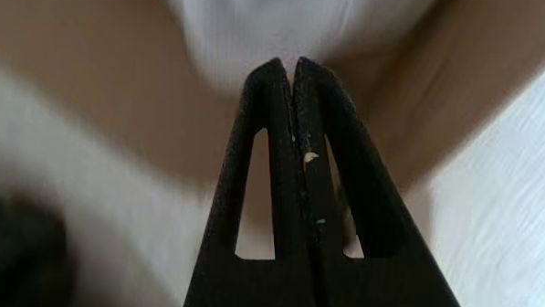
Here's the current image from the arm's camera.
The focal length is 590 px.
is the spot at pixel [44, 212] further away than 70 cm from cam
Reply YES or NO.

NO

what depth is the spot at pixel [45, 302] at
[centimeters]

40.3

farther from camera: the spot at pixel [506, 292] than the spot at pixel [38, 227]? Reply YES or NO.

NO

